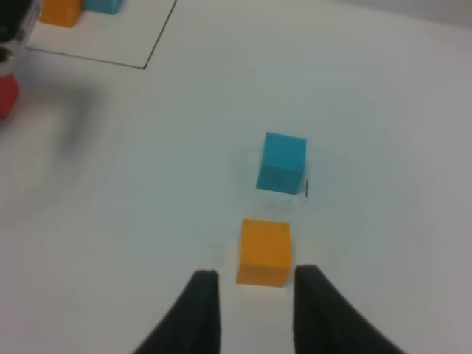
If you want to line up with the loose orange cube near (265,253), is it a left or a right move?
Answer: right
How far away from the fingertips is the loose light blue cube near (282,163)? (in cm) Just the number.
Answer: 29.7
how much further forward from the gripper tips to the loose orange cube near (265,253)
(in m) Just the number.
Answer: 0.200
